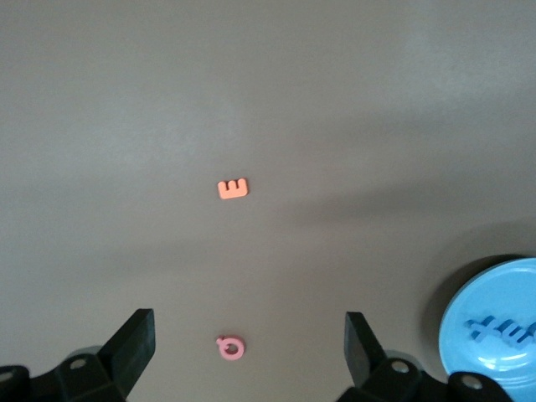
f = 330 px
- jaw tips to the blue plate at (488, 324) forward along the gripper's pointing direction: 8.7 in.
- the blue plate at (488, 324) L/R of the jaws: Right.
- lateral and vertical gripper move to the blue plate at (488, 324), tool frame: Right: 10.9 in; down: 4.1 in.
